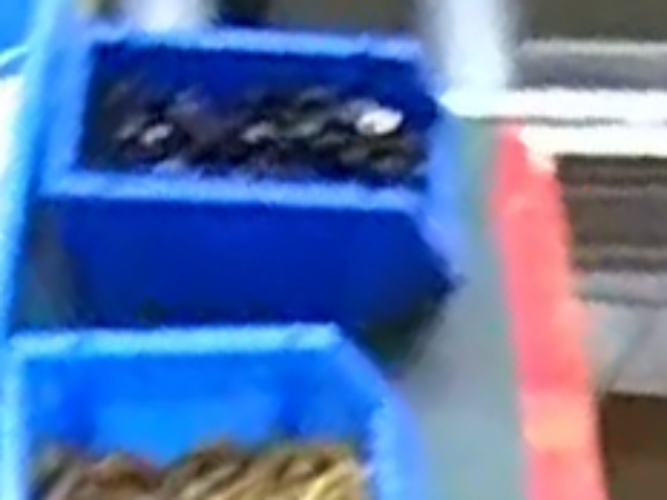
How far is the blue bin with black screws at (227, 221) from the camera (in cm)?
82.0
